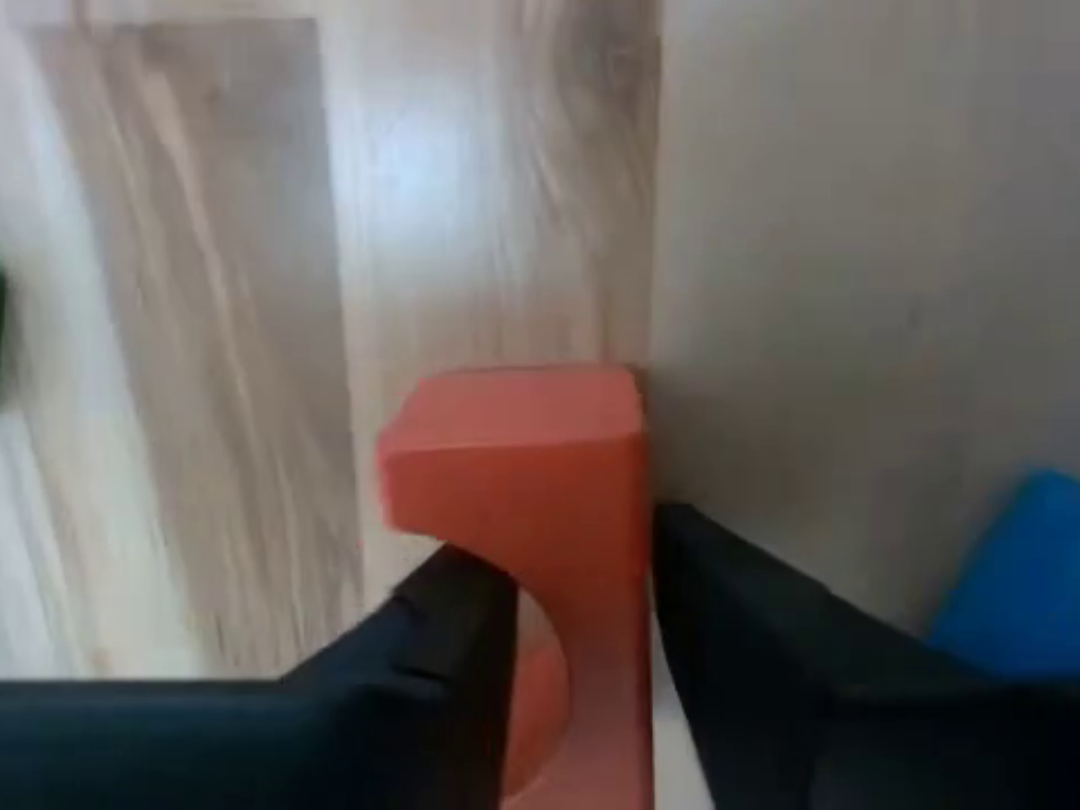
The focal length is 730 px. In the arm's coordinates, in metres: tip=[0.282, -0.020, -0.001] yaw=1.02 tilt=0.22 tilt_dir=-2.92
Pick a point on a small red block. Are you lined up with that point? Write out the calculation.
Small red block: pixel (520, 460)
Going straight down, the gripper lands at: (583, 538)
Error right in the image ≈ -0.005 m
Error up in the image ≈ 0.022 m
Image right, in the arm's axes = (cos(yaw), sin(yaw)) = (cos(1.02), sin(1.02)) = (0.523, 0.852)
Image up, in the arm's axes = (-sin(yaw), cos(yaw)) = (-0.852, 0.523)
Move = error right · image right + error up · image up = -0.005 · (0.523, 0.852) + 0.022 · (-0.852, 0.523) = (-0.021, 0.007) m
Target = tip + move = (0.282, -0.020) + (-0.021, 0.007) = (0.261, -0.013) m
Distance to move = √((-0.021)² + 0.007²) = 0.022 m
Lined up (within 0.02 m)? 0.022 ≥ 0.02, so no
